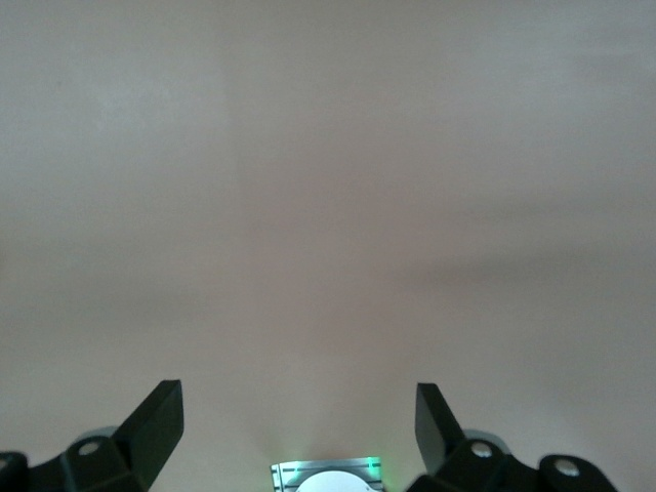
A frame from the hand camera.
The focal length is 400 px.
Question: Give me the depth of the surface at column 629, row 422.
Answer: 26.6 inches, roughly.

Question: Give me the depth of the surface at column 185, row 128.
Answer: 21.4 inches, roughly.

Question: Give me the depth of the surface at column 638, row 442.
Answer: 27.0 inches, roughly.

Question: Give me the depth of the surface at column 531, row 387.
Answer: 25.9 inches, roughly.

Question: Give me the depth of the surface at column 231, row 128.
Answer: 21.4 inches, roughly.

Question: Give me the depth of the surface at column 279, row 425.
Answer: 26.9 inches, roughly.

